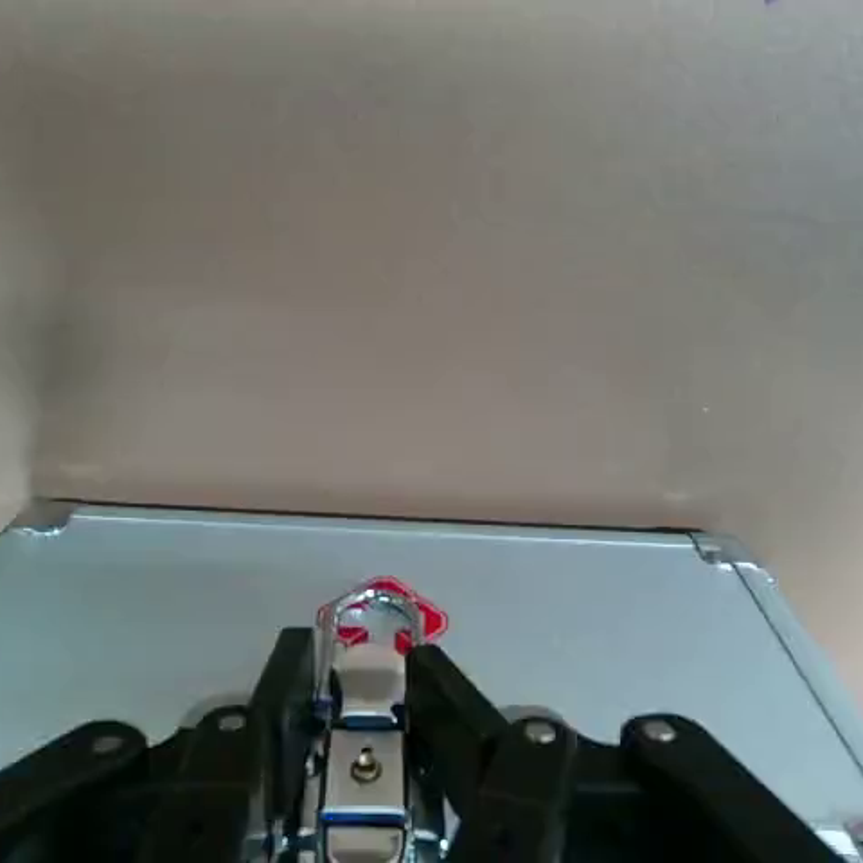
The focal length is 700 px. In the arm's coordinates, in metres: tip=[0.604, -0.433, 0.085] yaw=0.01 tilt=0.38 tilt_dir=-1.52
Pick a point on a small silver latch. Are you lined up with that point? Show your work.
Small silver latch: pixel (365, 711)
Where the gripper would land: (370, 667)
Gap right in the image: about 0.000 m
Gap up in the image: about -0.003 m
Image right, in the arm's axes = (cos(yaw), sin(yaw)) = (cos(0.01), sin(0.01)) = (1.000, 0.010)
Image up, in the arm's axes = (-sin(yaw), cos(yaw)) = (-0.010, 1.000)
Move = gap right * image right + gap up * image up = 0.000 * (1.000, 0.010) + (-0.003) * (-0.010, 1.000) = (0.000, -0.003) m
New position = tip + move = (0.604, -0.433) + (0.000, -0.003) = (0.604, -0.436) m
Length of the move = sqrt(0.000^2 + (-0.003)^2) = 0.003 m
Lined up (within 0.02 m)? 0.003 < 0.02, so yes
